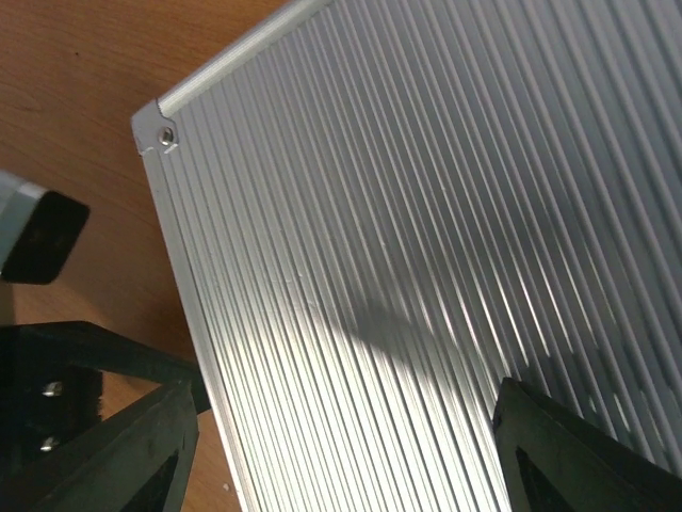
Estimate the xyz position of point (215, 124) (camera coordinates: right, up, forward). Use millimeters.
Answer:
(-41, 43, 137)

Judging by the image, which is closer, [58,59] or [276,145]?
[276,145]

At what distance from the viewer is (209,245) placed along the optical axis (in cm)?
14.0

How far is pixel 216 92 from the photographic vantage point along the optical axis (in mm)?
136

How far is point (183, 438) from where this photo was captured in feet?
0.29

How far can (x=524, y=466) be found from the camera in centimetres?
8.0

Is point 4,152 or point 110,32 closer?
point 110,32

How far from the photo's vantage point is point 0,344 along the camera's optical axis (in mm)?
156

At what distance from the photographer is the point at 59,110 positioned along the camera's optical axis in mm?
267

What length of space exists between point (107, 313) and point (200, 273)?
0.493ft

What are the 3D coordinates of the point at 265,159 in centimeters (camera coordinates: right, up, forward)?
(-2.3, 3.0, 12.9)

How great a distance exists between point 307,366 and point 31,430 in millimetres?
120

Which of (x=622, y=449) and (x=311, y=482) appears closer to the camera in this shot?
(x=622, y=449)

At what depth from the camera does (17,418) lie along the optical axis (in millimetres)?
157

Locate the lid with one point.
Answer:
(426, 235)

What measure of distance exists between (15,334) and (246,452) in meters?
0.10

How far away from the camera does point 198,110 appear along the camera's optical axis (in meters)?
0.14

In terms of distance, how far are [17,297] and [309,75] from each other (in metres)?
0.30
